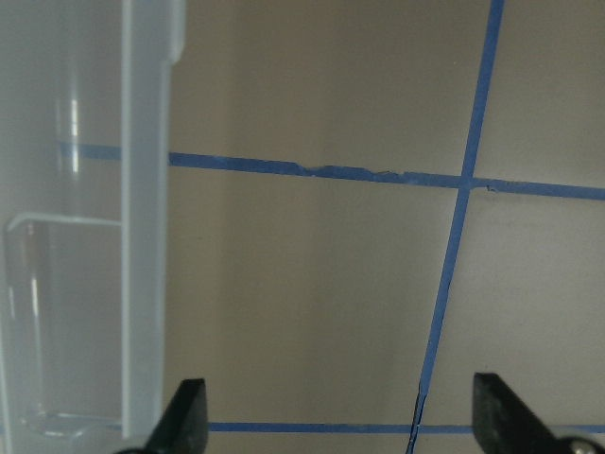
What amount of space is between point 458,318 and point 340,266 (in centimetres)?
11.9

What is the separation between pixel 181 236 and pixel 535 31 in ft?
1.021

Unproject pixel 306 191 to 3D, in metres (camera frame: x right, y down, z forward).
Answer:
(0.002, -0.028, 0.346)

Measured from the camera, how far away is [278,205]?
0.347 metres

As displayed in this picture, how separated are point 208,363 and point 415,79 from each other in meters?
0.288

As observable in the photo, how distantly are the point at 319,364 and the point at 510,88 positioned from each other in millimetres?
277

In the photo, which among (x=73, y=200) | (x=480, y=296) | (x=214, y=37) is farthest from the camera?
(x=480, y=296)

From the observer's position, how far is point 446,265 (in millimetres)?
376

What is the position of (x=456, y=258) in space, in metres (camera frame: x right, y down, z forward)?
(0.129, 0.027, 0.374)

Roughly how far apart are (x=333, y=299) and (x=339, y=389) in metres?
0.091

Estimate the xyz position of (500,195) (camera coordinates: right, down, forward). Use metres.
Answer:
(0.161, -0.026, 0.362)

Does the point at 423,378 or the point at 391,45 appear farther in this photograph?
the point at 423,378

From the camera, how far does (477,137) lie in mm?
346

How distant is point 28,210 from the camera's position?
33.0cm

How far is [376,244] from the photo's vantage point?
0.364m

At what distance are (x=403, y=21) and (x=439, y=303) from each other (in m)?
0.230

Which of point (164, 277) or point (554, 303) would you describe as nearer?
point (164, 277)

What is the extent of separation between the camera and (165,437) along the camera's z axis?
0.365 ft

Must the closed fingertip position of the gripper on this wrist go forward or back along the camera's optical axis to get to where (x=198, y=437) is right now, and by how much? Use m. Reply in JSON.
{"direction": "back", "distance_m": 0.025}

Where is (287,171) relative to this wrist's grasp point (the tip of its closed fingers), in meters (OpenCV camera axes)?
(-0.025, -0.100, 0.180)

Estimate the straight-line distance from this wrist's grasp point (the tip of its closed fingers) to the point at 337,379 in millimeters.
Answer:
252

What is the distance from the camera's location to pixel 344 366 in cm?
39.5

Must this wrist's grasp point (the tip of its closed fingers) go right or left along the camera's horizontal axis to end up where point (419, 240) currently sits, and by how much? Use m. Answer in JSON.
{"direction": "right", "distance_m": 0.084}

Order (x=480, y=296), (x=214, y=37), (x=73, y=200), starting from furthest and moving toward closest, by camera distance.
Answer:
(x=480, y=296) > (x=73, y=200) > (x=214, y=37)

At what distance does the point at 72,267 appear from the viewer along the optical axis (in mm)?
345

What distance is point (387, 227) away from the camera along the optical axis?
14.20 inches
